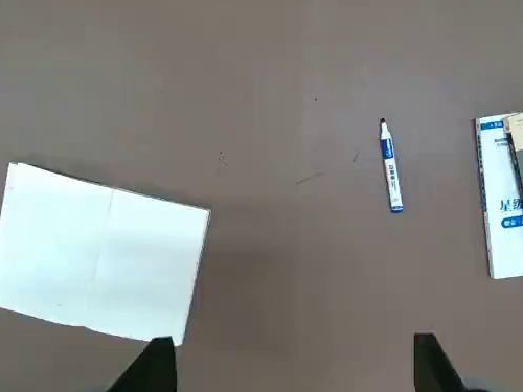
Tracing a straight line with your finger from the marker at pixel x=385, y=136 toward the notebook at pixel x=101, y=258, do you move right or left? left
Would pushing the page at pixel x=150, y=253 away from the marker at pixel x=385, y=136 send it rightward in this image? no
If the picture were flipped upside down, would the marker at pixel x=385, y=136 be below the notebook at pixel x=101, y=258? yes
